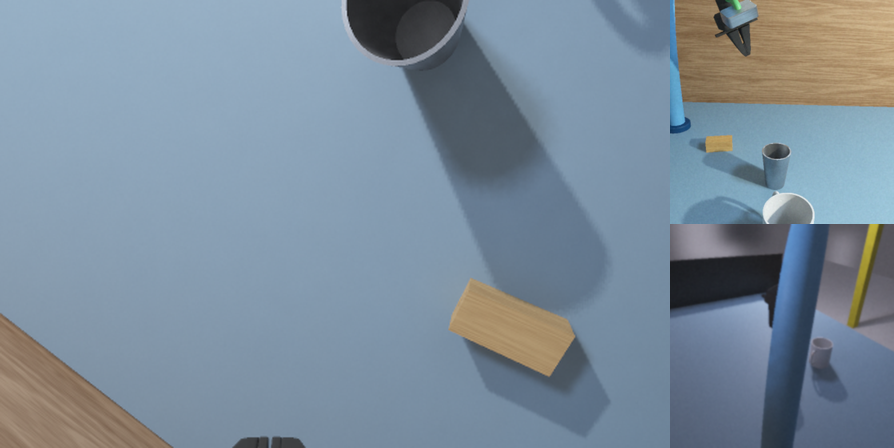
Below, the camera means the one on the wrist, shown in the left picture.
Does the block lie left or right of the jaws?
Right.

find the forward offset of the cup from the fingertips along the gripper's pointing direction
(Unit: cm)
28.5 cm.

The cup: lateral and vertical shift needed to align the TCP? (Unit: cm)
Right: 7.9 cm; up: 15.2 cm.

